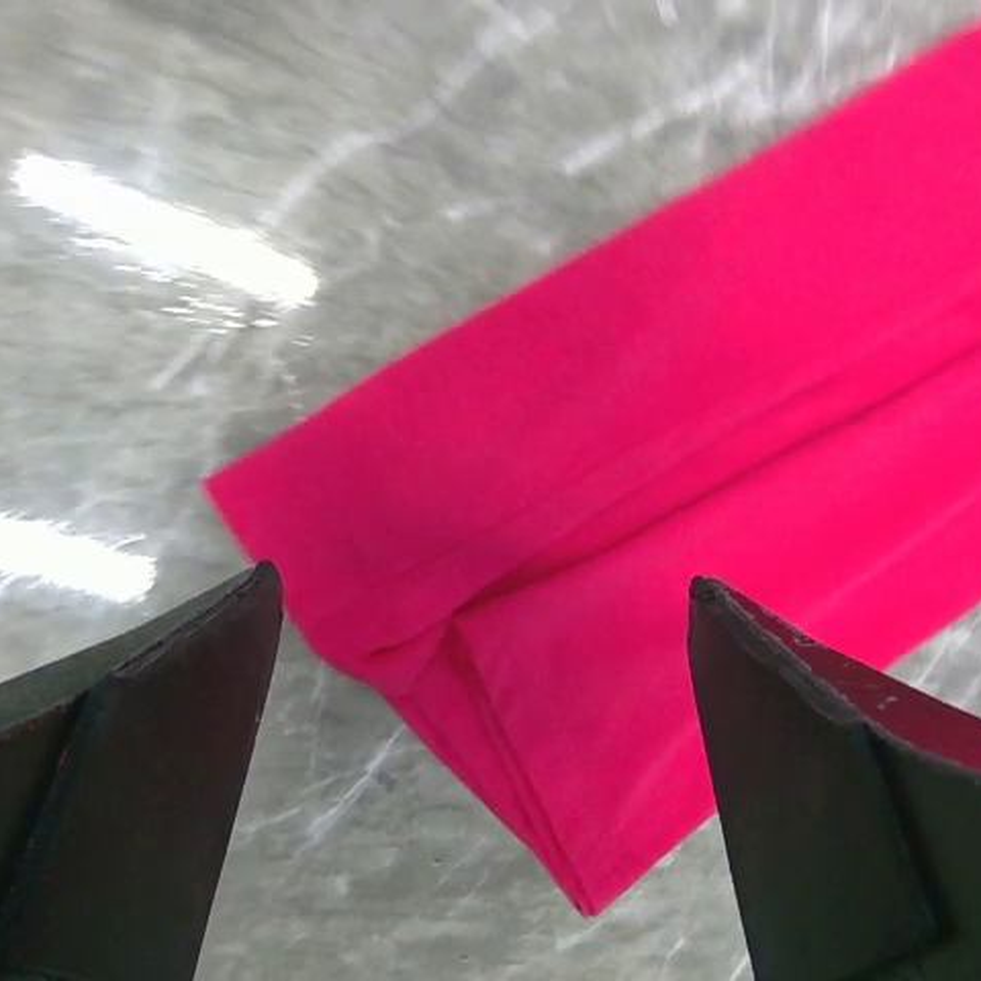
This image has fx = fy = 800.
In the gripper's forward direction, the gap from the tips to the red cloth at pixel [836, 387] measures 0.151 meters.
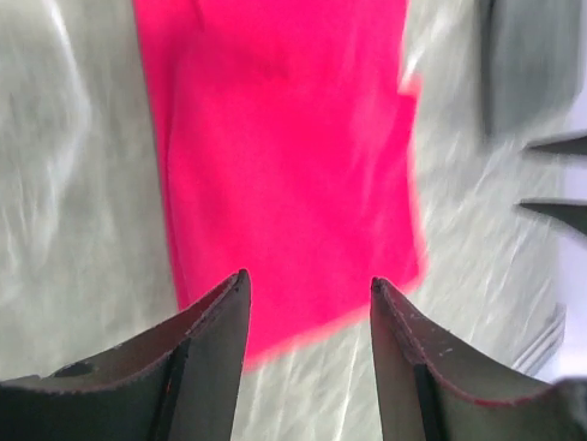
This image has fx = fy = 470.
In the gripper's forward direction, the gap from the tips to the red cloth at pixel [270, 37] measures 0.186 meters.
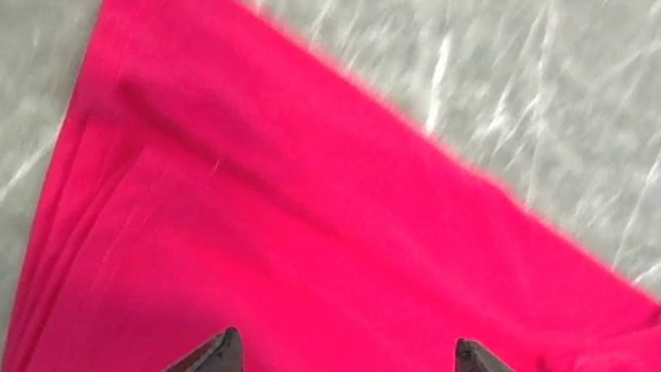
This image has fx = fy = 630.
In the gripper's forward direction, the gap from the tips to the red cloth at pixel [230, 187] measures 0.147 meters.
